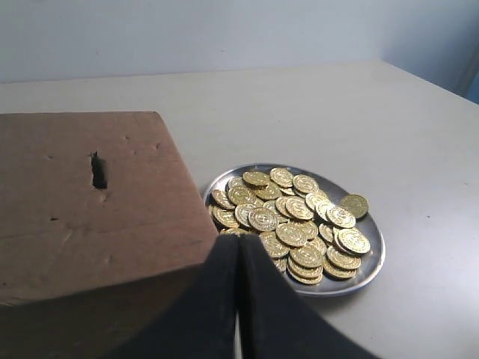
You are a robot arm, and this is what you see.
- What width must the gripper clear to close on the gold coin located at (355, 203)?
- 32 mm
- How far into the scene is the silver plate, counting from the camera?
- 383 mm
